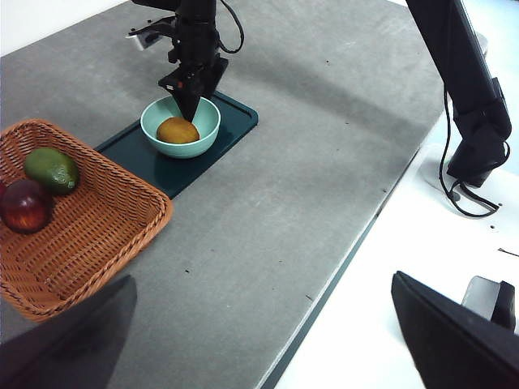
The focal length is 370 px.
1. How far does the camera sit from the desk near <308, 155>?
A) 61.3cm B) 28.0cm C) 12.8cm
A
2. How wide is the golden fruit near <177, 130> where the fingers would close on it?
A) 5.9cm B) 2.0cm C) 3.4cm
A
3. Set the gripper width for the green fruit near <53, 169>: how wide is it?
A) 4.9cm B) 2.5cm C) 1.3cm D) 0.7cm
A
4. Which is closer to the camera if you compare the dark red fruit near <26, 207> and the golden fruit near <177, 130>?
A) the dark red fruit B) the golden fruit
A
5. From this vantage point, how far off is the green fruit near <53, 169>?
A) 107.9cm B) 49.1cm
B
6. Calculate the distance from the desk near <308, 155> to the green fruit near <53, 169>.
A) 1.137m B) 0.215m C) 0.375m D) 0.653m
C
